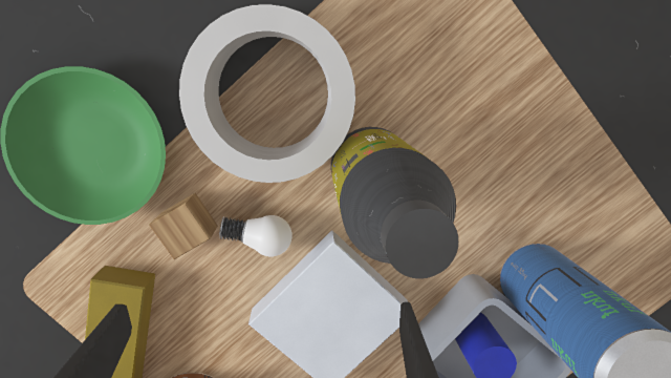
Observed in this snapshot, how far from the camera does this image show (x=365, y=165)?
23.4 cm

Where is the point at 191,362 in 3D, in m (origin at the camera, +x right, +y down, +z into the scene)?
(-0.114, 0.138, 0.379)

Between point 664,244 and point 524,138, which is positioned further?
point 664,244

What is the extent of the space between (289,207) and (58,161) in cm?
16.3

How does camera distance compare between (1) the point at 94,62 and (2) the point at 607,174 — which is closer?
(1) the point at 94,62

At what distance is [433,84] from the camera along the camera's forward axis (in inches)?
13.31

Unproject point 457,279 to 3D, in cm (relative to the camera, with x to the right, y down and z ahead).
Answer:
(9.6, 7.1, 37.5)

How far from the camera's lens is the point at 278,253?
33.6 centimetres

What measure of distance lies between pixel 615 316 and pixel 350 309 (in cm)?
16.8

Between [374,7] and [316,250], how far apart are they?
175mm

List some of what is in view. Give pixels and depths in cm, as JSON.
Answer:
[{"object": "bulb", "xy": [259, 233], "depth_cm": 32.9}, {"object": "cylinder", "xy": [485, 350], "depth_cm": 33.0}, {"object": "bowl", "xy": [83, 145], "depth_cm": 33.0}, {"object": "can", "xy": [584, 317], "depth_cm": 27.2}, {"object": "box", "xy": [329, 310], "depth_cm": 34.7}, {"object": "block", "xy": [184, 226], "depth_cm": 32.2}]

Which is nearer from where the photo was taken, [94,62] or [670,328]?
[94,62]

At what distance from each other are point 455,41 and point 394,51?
0.141 feet

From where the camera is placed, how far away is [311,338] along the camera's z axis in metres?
0.352

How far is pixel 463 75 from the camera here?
1.108 feet

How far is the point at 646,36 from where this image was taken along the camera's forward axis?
1.112 feet

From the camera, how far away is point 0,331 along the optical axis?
0.364 m

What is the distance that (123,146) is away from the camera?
13.06 inches
